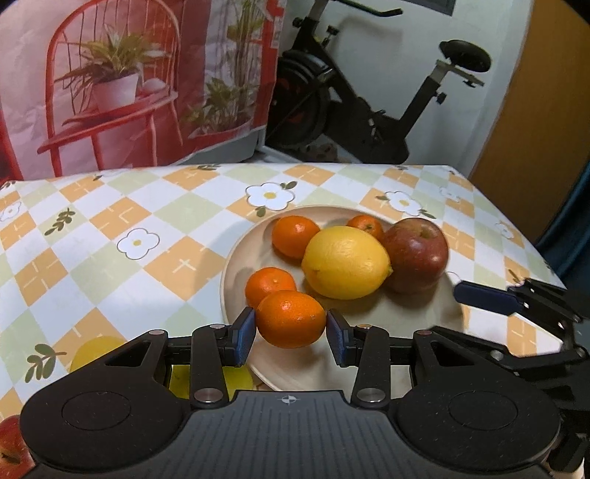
The front-to-back separation from the lemon at (346, 261) back to the exercise bike at (368, 110) is 0.694 meters.
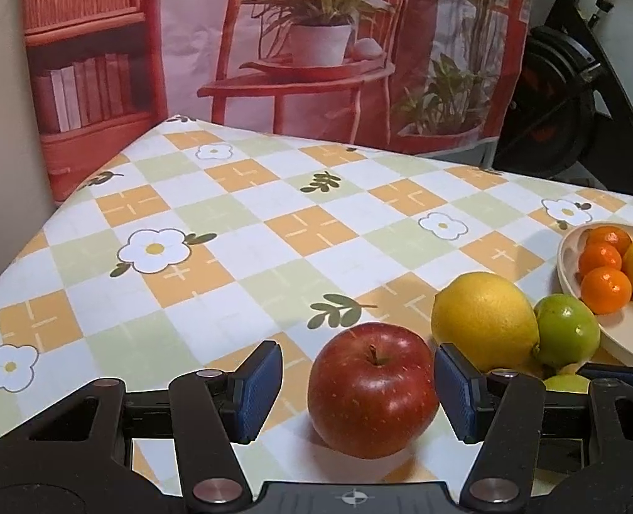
The front-to-back separation from the cloth at (270, 288) back to the surface at (5, 201) is 0.563 meters.
